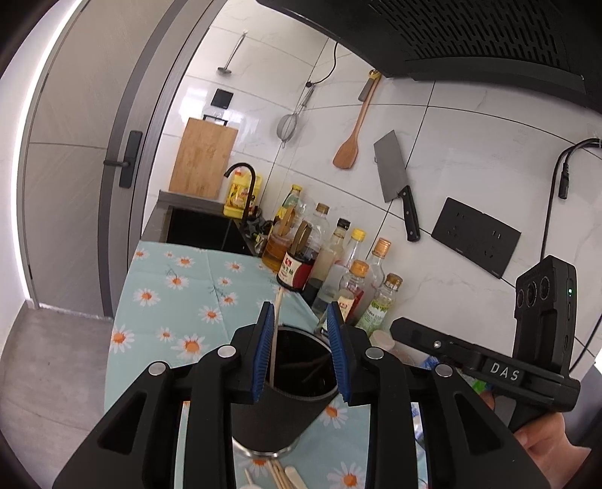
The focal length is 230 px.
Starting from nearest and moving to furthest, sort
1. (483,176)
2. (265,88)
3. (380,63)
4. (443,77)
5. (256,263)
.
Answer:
(483,176)
(443,77)
(380,63)
(256,263)
(265,88)

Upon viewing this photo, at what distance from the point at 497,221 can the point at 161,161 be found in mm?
1225

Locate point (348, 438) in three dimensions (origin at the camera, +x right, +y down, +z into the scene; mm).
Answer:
(73, 298, 276)

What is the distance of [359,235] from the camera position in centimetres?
52.4

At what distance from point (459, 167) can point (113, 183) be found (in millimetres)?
1325

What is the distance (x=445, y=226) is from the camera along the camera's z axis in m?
0.390

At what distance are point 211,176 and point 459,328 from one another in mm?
1116

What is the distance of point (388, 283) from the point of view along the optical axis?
0.436 m

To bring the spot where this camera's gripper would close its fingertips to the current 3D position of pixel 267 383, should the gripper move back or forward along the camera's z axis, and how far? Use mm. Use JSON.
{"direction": "forward", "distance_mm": 39}

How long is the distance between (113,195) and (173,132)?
0.433 m

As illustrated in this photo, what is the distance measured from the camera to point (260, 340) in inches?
3.49

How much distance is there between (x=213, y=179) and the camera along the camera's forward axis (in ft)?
3.377

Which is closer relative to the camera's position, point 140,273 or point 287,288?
point 140,273

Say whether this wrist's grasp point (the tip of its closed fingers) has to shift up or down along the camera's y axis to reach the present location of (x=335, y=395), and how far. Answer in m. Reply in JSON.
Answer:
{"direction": "down", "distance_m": 0.101}

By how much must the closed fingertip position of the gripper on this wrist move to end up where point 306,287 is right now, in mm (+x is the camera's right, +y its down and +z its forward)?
(12, 63, 500)

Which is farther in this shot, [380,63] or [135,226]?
[135,226]

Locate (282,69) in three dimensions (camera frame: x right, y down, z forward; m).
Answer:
(-0.099, -0.921, 0.904)

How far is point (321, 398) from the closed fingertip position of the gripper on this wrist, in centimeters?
10.4

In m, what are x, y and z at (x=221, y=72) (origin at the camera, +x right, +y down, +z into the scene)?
(-0.376, -0.837, 0.797)

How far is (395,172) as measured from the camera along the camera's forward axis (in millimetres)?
499

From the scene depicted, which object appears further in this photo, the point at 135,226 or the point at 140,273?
the point at 135,226

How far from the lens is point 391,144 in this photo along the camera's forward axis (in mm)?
511

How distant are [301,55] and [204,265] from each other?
1.136 meters

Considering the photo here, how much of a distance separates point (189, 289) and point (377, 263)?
42.6cm

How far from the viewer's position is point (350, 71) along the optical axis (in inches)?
27.62

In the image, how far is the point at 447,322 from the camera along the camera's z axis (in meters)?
0.366

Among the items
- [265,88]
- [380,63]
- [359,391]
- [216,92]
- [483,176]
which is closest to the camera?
[359,391]
